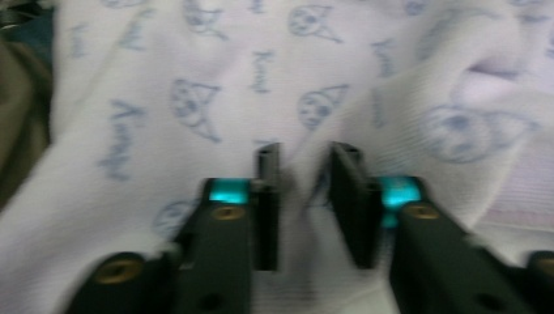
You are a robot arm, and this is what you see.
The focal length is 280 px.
range to the surface at (408, 88)	0.131 m.
more remote of the surface at (152, 54) and the surface at (186, 178)	The surface at (152, 54).
camera range to the surface at (62, 258)	0.107 m.
range to the surface at (38, 228)	0.103 m.
depth of the surface at (50, 185)	0.115 m.
the surface at (408, 88) / the surface at (38, 228) distance	0.162 m.
the surface at (529, 173) depth estimate	0.117 m.
